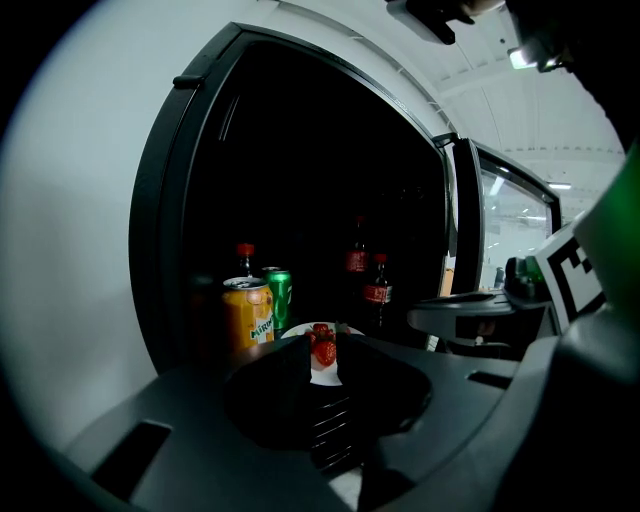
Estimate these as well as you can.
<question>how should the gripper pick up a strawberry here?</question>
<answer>pinch it very gently so the soft fruit doesn't get squashed.</answer>
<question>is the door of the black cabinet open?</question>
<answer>yes, the door is swung open.</answer>
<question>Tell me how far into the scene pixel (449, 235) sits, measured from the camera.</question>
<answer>22.5 centimeters</answer>
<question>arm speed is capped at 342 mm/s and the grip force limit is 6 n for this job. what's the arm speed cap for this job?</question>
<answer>342 mm/s</answer>
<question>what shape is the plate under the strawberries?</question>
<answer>round</answer>
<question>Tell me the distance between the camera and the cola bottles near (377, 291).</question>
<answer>26.9 centimeters</answer>
